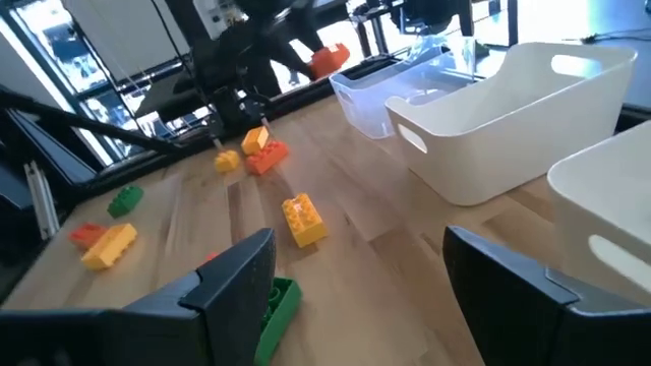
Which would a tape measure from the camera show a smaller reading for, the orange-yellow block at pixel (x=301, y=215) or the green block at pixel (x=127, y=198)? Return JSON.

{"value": "the orange-yellow block"}

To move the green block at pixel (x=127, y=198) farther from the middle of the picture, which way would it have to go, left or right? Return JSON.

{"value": "left"}

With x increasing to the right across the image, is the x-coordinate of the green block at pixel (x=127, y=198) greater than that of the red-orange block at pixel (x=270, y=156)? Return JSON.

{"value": "no"}

